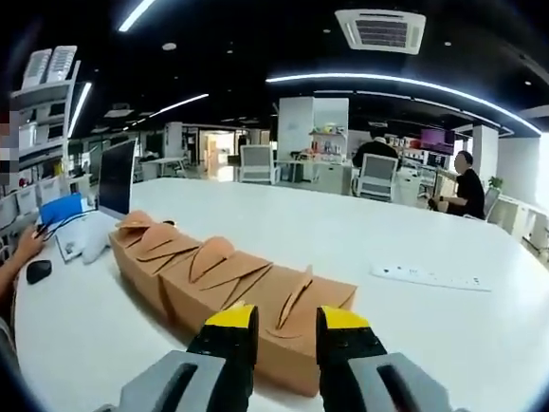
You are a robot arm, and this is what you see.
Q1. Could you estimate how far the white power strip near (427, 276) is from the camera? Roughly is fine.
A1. 0.3 metres.

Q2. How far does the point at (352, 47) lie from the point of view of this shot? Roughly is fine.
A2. 1.9 metres.

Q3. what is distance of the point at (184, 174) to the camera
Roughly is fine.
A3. 4.7 metres.

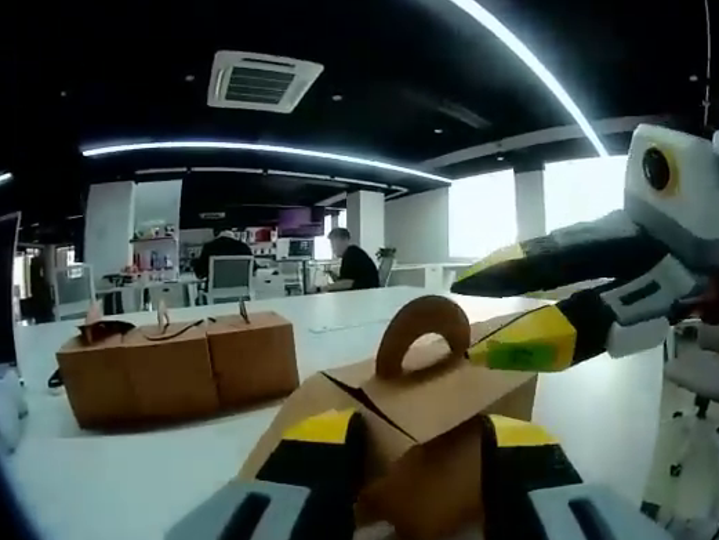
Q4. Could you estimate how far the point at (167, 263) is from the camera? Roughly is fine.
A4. 3.3 metres.

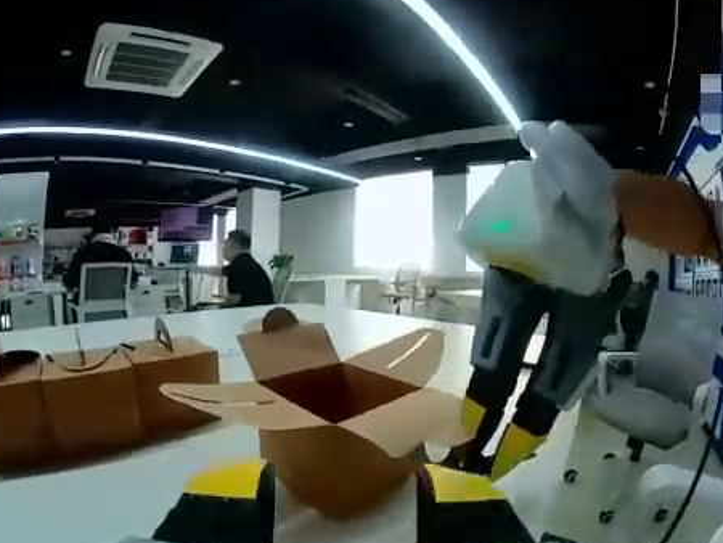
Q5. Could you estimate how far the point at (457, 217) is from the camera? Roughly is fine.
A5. 4.8 metres.

